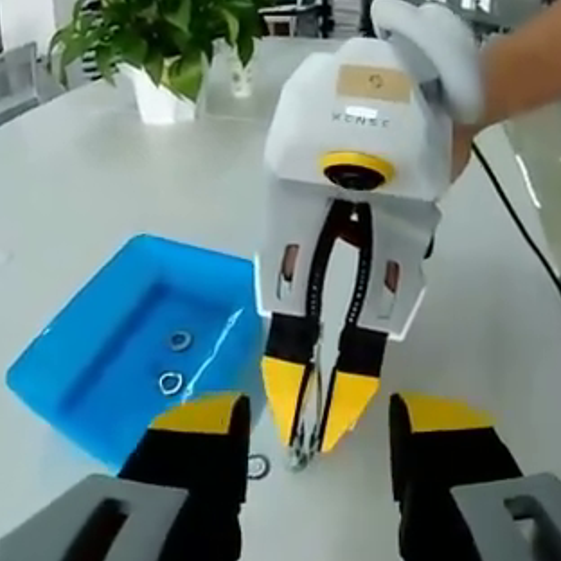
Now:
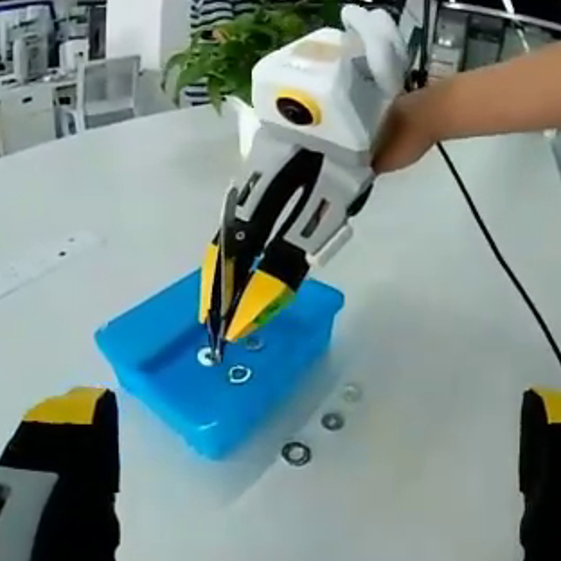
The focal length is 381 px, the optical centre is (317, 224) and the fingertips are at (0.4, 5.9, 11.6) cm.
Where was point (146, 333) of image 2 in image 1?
[62, 359]
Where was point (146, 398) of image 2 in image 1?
[70, 434]
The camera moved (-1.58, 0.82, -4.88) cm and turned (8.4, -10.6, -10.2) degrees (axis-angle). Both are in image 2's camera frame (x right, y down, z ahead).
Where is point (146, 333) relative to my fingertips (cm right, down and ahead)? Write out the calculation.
In image 1: (62, 359)
Lens distortion: too large to triangulate
Depth by eye ≈ 27.4 cm
Right of the camera ≈ -13.7 cm
Down from the camera ≈ 8.7 cm
Offset = (right, down, depth) − fingertips = (-13.7, 8.7, 27.4) − (0.4, 5.9, 11.6) = (-14.1, 2.8, 15.8) cm
Between the fingers? no
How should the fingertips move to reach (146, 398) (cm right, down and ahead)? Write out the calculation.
In image 1: (70, 434)
Lens distortion: too large to triangulate
Depth by eye ≈ 21.4 cm
Right of the camera ≈ -11.3 cm
Down from the camera ≈ 11.4 cm
Offset = (right, down, depth) − fingertips = (-11.3, 11.4, 21.4) − (0.4, 5.9, 11.6) = (-11.7, 5.5, 9.8) cm
Between the fingers? no
